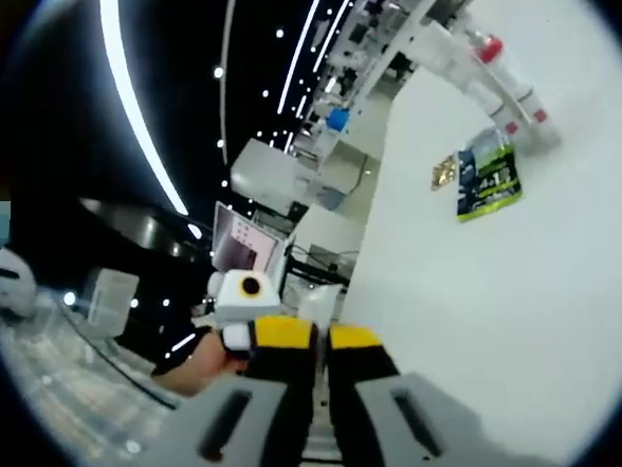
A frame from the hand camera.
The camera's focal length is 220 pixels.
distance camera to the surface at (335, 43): 390.0 centimeters.
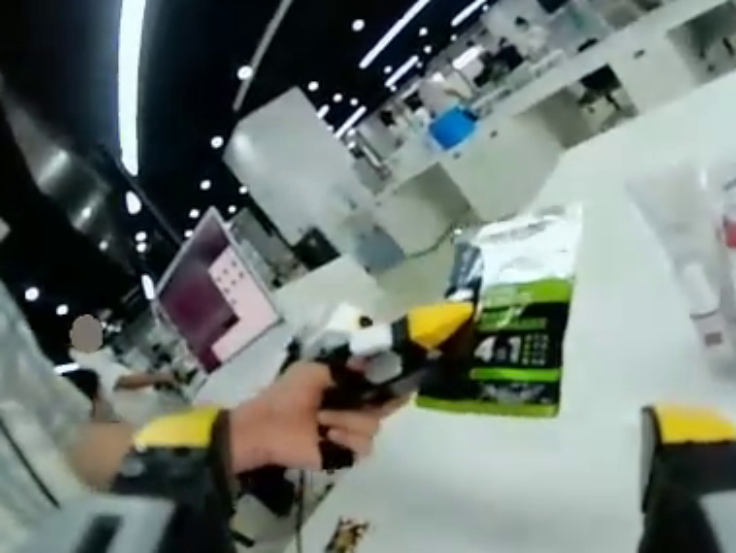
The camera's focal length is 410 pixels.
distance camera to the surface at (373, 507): 46.2 centimeters.
